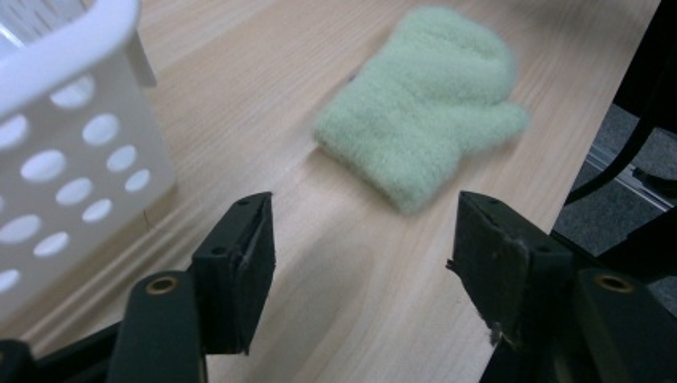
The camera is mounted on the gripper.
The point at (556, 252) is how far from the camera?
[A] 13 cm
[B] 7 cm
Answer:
B
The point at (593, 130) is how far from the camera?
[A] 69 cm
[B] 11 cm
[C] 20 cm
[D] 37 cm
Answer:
C
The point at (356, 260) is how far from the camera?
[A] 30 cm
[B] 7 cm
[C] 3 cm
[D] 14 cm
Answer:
D
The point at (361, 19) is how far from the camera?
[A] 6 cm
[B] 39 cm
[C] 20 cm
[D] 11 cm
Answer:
C
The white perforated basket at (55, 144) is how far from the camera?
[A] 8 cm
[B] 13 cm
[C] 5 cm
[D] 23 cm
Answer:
A
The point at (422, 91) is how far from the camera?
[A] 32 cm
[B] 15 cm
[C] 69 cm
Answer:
B
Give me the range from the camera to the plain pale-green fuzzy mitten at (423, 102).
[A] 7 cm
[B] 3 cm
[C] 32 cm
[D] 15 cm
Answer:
D
